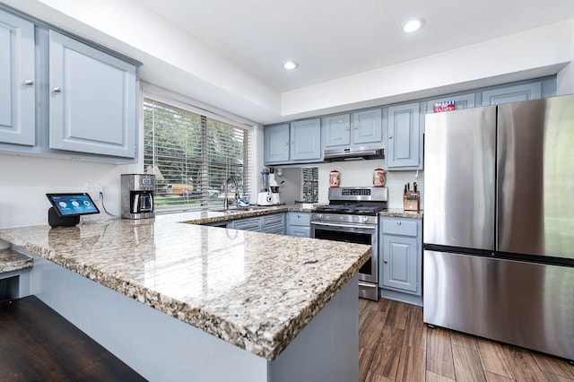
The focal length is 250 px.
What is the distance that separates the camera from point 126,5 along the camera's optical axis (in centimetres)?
165

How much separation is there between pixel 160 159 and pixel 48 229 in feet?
3.87

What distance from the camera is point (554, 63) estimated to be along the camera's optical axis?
77.5 inches

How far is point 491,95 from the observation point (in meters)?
2.38

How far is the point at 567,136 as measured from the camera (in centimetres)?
163

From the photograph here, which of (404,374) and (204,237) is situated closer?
(204,237)

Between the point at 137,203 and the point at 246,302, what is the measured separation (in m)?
1.93

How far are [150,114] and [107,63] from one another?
728mm

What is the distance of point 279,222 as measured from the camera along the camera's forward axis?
3.13 m

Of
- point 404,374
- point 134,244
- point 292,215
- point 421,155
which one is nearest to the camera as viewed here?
point 134,244

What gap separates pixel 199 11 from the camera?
180 centimetres

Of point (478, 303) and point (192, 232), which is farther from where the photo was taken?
point (478, 303)

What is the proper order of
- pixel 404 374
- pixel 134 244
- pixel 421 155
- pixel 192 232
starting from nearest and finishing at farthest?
1. pixel 134 244
2. pixel 192 232
3. pixel 404 374
4. pixel 421 155

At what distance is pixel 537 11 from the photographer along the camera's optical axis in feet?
5.96

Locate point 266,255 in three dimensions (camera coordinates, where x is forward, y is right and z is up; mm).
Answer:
(845, -68, -217)

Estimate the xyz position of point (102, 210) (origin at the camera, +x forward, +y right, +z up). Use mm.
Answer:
(1990, -1470, -154)

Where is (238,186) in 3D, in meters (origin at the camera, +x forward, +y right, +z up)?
(3.43, -0.67, 0.07)

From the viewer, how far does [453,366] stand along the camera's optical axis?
162 centimetres

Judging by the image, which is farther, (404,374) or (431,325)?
(431,325)

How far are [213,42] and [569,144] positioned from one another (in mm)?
2741

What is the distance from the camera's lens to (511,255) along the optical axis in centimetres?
179

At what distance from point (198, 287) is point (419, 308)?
261 cm

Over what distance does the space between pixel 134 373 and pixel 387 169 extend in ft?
9.16
